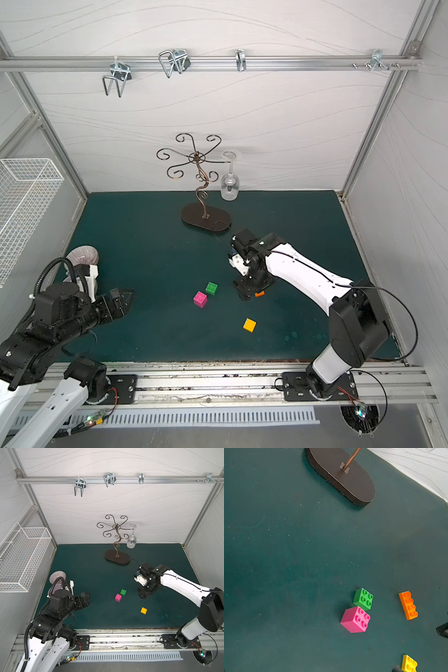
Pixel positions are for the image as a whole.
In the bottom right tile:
Prompt: Looking at the tall pink brick near (355, 619), how wide is it? Roughly is fine.
Response: 2in

Prompt: Could you estimate how far the tall pink brick near (355, 619) is from the camera? Roughly is fine.
Response: 12in

